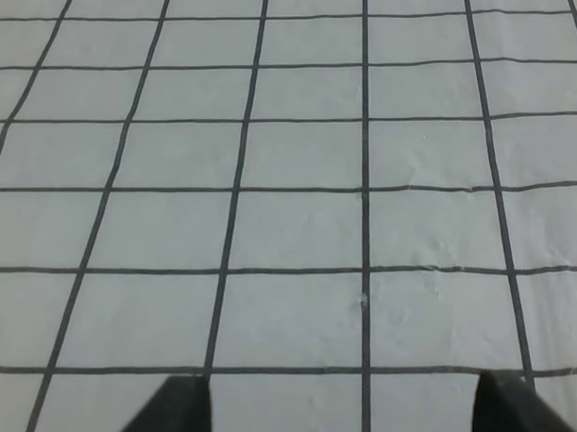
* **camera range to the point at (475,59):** 14 inches
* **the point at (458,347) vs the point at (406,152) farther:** the point at (406,152)
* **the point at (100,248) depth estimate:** 11 inches
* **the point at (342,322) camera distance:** 10 inches
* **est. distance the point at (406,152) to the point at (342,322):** 3 inches
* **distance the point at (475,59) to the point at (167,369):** 8 inches
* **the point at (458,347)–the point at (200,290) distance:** 3 inches
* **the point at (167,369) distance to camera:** 10 inches
